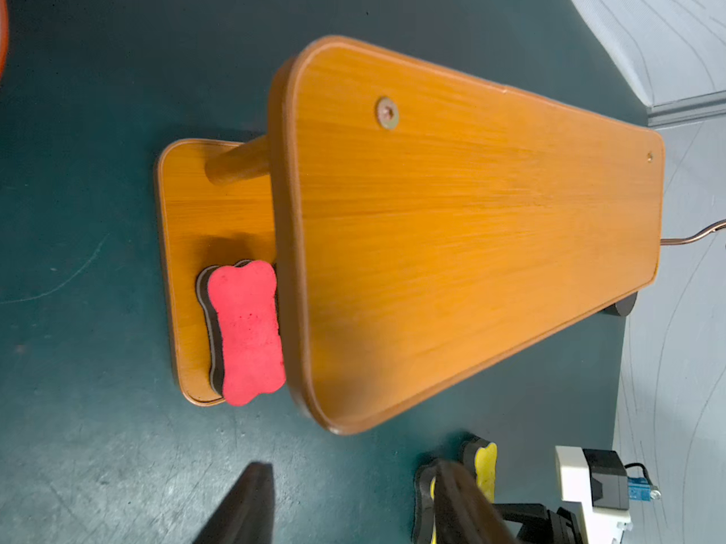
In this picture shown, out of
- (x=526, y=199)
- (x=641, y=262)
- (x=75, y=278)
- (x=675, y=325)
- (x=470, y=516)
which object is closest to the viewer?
(x=470, y=516)

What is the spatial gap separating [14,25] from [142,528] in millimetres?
230

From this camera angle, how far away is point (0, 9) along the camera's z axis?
11.4 cm

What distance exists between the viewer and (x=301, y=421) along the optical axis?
259 millimetres

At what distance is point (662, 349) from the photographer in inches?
26.33

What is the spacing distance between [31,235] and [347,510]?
26.1 centimetres

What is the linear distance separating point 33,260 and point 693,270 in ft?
2.82

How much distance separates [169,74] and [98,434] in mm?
173

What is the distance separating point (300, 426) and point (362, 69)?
22.2 cm

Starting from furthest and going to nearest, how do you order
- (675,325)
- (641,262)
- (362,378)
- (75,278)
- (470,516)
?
(675,325) > (641,262) > (75,278) > (362,378) > (470,516)

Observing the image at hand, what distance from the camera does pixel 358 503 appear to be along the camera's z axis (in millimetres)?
297

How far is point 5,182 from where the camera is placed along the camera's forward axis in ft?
0.52

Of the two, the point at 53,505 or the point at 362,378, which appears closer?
the point at 362,378

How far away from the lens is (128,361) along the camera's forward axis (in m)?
0.19

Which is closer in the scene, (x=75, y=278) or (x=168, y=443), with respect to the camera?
(x=75, y=278)

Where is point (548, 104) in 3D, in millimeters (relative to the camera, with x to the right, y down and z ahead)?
(74, -63, 156)

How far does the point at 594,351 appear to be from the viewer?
0.59 meters

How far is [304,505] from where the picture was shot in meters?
0.27

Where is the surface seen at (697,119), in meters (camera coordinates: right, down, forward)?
(0.586, -0.251, 0.680)

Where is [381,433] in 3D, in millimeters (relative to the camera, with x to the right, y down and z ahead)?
(14, 122, 308)

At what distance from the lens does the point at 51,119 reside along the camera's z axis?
16.5 centimetres

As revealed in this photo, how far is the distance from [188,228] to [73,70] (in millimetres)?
81

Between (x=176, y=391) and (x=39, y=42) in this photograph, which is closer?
(x=39, y=42)
